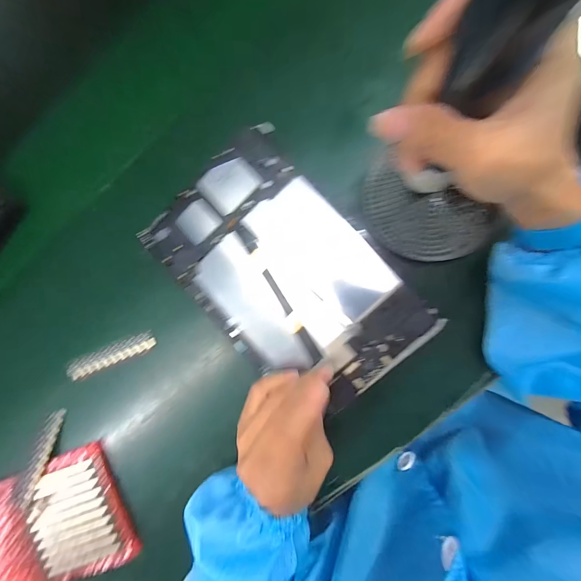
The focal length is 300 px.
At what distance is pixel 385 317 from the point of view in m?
0.26

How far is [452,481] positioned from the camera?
9.92 inches

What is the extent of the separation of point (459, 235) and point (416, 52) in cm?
16.7

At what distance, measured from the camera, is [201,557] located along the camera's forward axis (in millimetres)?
224

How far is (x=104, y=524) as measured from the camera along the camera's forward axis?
315 millimetres

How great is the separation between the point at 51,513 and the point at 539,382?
483 millimetres

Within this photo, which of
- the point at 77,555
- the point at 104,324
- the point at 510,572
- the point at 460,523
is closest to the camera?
the point at 510,572

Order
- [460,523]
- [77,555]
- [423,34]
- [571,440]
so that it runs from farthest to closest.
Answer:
[77,555] → [571,440] → [460,523] → [423,34]

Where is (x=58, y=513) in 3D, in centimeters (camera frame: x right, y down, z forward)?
(-23.7, 22.8, 31.2)

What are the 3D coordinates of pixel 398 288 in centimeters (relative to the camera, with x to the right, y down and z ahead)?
(9.1, -0.2, 25.8)

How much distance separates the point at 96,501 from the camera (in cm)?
31.4

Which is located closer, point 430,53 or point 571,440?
point 430,53

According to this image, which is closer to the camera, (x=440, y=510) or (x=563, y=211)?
(x=563, y=211)

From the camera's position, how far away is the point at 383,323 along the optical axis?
26.0 centimetres

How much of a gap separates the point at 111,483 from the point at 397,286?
0.35 meters

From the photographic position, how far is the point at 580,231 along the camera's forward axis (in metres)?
0.18

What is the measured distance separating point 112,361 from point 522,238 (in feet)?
1.25

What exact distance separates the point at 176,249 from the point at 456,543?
1.010 feet

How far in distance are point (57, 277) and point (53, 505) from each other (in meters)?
0.28

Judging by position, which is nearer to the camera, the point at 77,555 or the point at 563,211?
the point at 563,211

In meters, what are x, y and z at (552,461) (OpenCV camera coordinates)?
(0.205, 0.134, 0.238)

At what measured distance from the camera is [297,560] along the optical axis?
0.23 meters

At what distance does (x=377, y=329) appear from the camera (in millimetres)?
261
